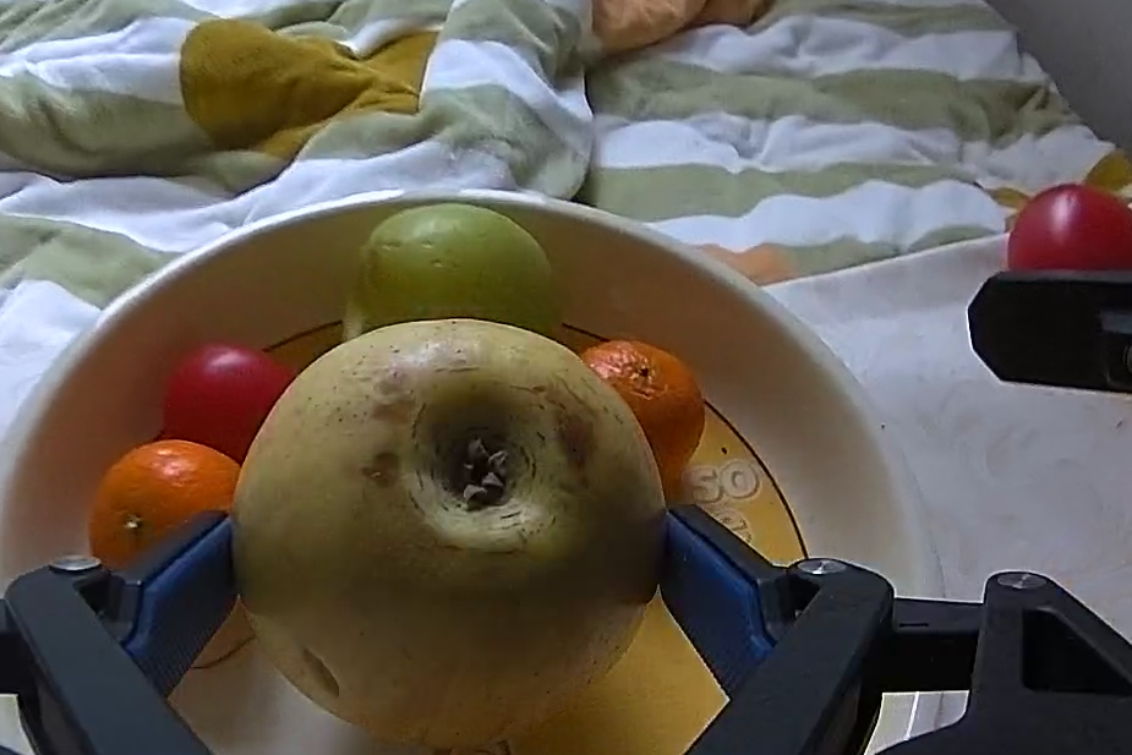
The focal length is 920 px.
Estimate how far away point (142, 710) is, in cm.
7.1
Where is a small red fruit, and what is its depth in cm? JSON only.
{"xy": [224, 388], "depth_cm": 19.1}
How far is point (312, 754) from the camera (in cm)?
16.2
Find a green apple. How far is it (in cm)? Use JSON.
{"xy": [457, 266], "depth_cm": 19.0}
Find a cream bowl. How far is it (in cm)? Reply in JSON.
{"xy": [830, 406], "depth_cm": 19.5}
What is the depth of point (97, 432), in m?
0.189
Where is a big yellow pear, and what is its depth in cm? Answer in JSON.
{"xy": [450, 529], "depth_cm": 11.2}
